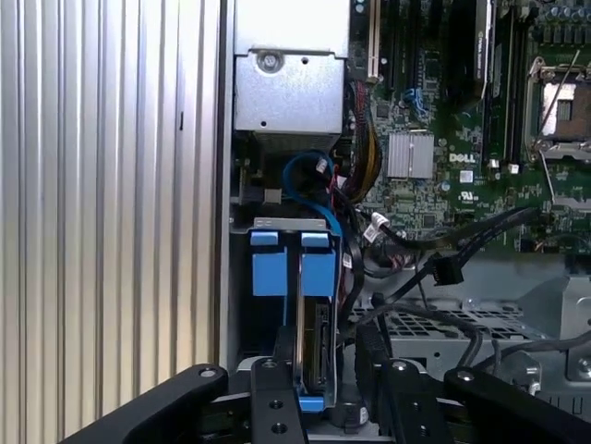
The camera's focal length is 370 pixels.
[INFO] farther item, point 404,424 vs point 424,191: point 424,191
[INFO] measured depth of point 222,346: 213 millimeters
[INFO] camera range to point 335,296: 235 millimeters
